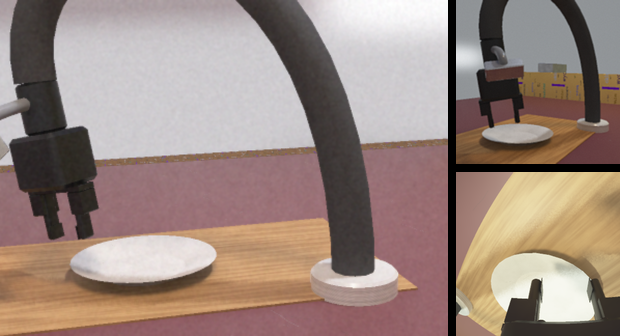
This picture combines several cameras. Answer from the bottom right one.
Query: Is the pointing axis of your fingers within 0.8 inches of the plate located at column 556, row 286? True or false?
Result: False
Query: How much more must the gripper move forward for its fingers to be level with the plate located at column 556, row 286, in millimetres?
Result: 53 millimetres
